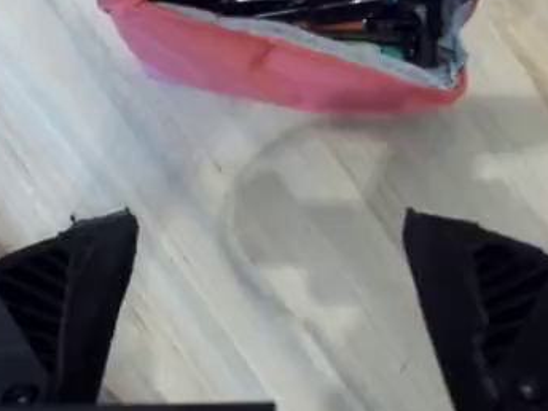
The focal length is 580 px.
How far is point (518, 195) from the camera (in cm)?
40.0
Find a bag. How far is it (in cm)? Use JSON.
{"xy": [257, 53], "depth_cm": 33.4}
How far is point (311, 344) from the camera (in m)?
0.441
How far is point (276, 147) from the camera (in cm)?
41.9
